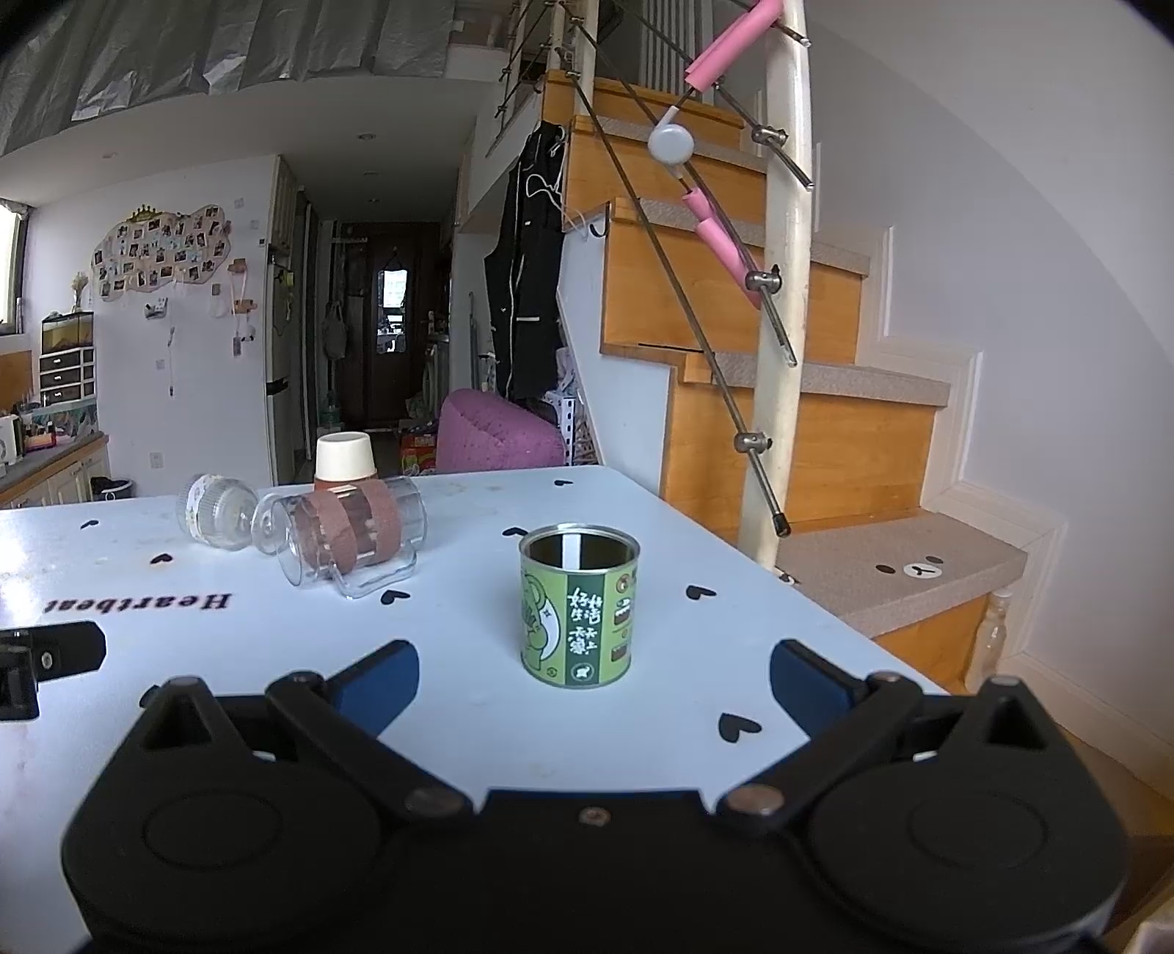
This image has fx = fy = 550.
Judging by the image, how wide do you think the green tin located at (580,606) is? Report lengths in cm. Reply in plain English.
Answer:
A grasp on the green tin located at (580,606) requires a jaw opening of about 6.9 centimeters.
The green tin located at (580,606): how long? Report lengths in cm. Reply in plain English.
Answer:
Physically, the green tin located at (580,606) is about 10.6 centimeters in length.
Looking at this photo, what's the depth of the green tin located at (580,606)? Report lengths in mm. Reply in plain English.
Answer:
Looking through the camera, the green tin located at (580,606) is about 308 millimeters away.
